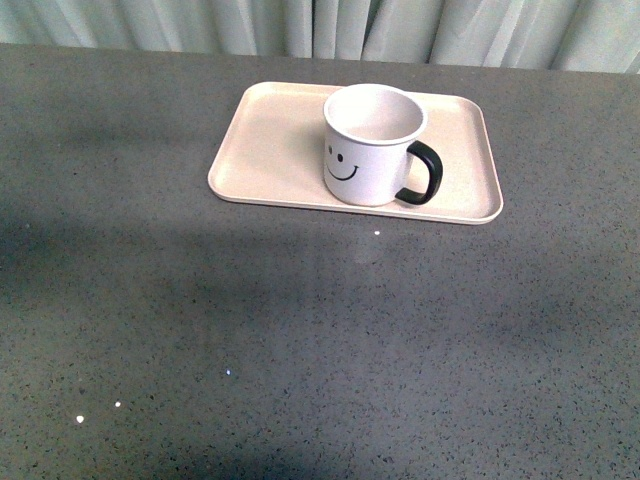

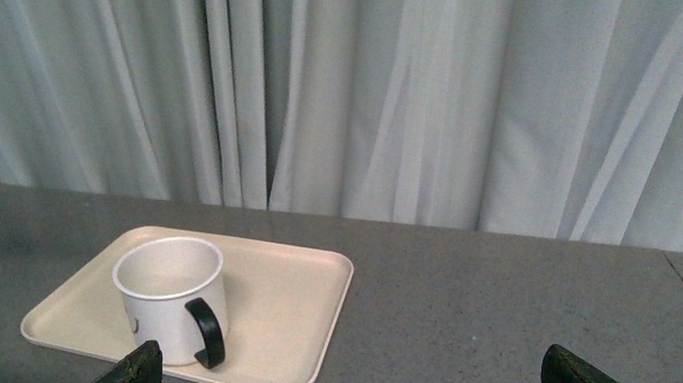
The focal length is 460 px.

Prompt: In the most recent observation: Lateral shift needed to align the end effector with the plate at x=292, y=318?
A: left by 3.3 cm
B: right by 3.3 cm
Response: A

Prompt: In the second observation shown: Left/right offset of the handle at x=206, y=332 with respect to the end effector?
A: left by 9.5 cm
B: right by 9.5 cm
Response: A

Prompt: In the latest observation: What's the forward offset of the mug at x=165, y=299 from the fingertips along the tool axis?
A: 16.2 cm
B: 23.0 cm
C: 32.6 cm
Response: B

